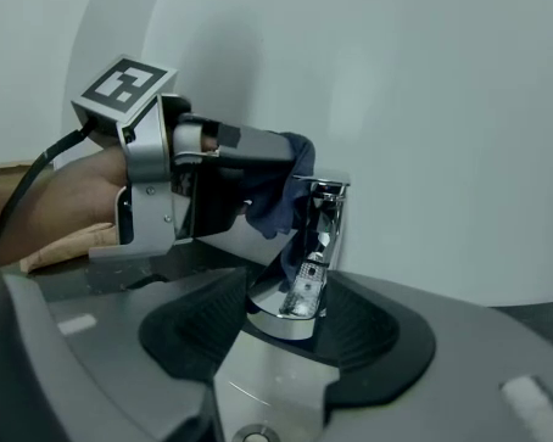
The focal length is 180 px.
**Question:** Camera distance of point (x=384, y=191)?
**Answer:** About 21.3 centimetres.

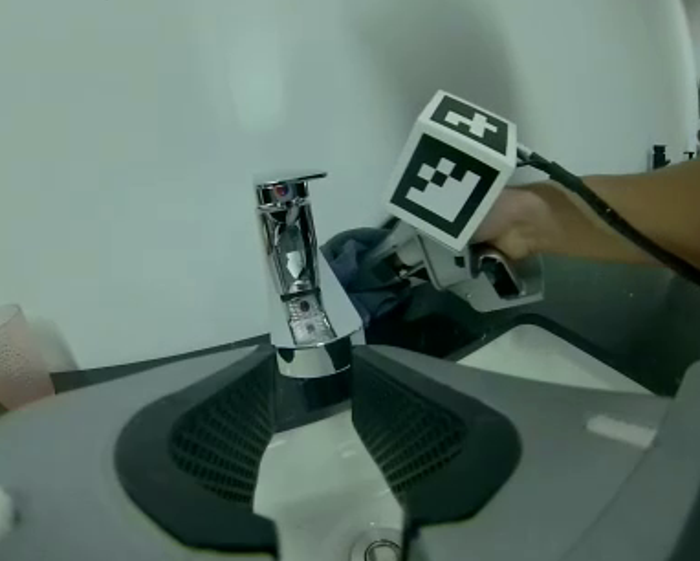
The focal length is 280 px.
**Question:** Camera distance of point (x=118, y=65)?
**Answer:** About 14.4 centimetres.

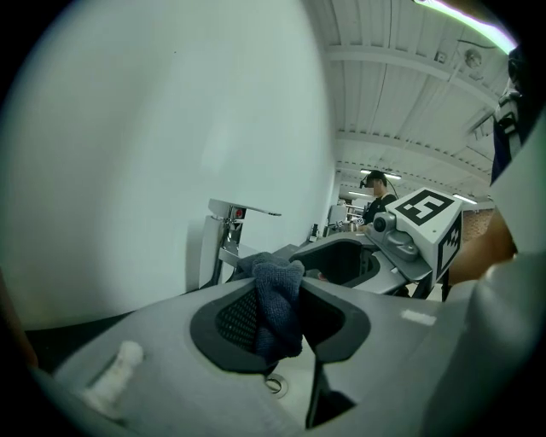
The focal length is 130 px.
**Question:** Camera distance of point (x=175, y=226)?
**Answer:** About 16.6 centimetres.

